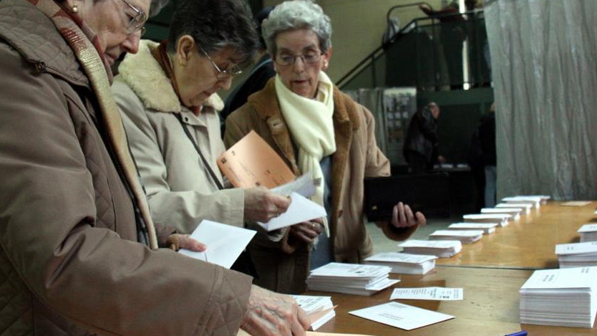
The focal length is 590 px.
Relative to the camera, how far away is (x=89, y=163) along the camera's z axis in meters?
1.04

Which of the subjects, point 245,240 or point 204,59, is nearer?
point 245,240

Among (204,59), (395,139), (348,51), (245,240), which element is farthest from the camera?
(348,51)

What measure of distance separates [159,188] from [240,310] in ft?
3.02

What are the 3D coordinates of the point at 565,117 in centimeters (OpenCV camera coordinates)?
(196, -37, 437)

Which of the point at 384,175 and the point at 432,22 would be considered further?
the point at 432,22

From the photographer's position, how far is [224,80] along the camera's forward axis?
205 cm

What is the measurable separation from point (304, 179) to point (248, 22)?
0.57 m

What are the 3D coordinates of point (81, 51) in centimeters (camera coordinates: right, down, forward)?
(-40, -22, 110)

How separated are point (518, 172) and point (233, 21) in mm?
3331

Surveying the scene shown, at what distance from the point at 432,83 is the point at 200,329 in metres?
9.35

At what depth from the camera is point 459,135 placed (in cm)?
981

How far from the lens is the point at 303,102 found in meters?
2.61

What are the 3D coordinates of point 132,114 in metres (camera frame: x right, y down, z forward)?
(-0.53, -0.17, 1.88)

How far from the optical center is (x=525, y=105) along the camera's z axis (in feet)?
14.9

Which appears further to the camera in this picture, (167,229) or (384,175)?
(384,175)

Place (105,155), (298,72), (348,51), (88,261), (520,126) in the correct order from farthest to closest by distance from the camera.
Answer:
(348,51) > (520,126) > (298,72) > (105,155) > (88,261)

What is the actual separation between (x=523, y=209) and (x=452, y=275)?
178cm

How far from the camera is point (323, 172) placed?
2.63 m

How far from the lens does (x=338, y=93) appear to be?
278 centimetres

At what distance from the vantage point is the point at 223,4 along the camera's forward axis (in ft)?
6.40

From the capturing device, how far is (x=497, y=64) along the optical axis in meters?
4.65

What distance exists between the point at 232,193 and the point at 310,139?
72 cm
